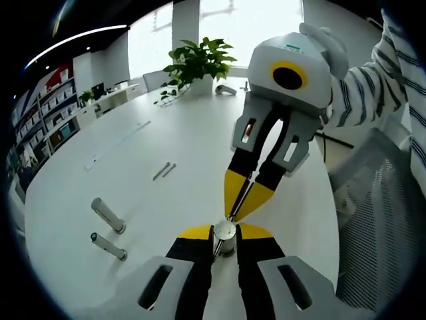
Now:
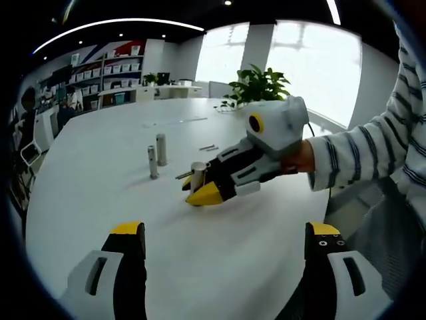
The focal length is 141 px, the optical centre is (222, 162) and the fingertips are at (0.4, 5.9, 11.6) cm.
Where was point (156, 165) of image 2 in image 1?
[114, 239]
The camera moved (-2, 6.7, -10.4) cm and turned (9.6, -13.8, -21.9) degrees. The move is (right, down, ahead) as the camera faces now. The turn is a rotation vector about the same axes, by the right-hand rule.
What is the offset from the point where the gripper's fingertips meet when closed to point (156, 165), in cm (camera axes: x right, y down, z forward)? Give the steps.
Match in image 1: (114, 239)
Lens distortion: too large to triangulate
Depth by eye ≈ 23.5 cm
Right of the camera ≈ -11.8 cm
Down from the camera ≈ 0.5 cm
Offset = (right, down, depth) - fingertips = (-11.8, 0.5, 23.5) - (0.4, 5.9, 11.6) = (-12.2, -5.4, 11.9) cm
Between the fingers? no
